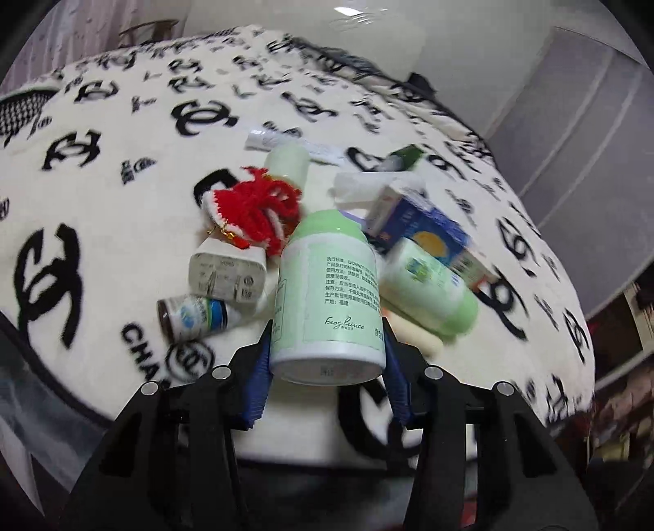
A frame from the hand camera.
After spinning the image half a turn, is the white charger plug at <227, 274> on the right-hand side? -> yes
A horizontal line sweeps up the photo from the bottom edge. Which of the white tube at <320, 151> or the small brown-capped bottle at <196, 317> does it touch first? -> the small brown-capped bottle
If the image were rotated 90 degrees clockwise, would the white charger plug at <227, 274> be below or above the pale green bottle at <327, 294>? -> above
If the image were wrongly displayed as its mirror image, which way would one look from the white tube at <320, 151> to find the small brown-capped bottle at <196, 317>, right or left? -> right
If the arm on the image's right takes whichever of the two is further right, which does it take, the small brown-capped bottle at <196, 317> or the pale green bottle at <327, 294>? -> the pale green bottle
